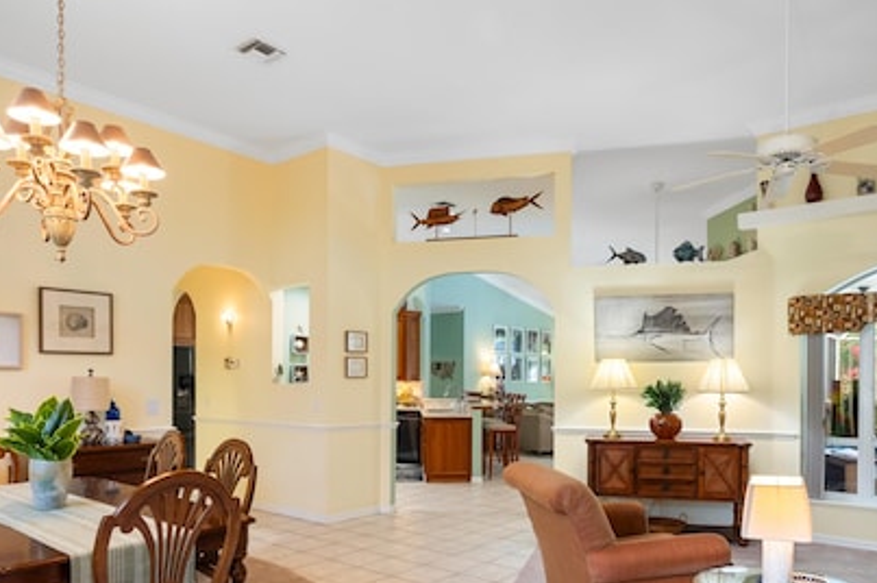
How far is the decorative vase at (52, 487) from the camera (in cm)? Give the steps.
Edges: (45, 459), (45, 511)
True size ≈ 23.0 cm
Apparent size = 511 − 459 = 52 px
Focal length ≈ 650 px
Distance from the camera = focal length × true size ÷ apparent size = 650 × 23.0 ÷ 52 = 287.5 cm
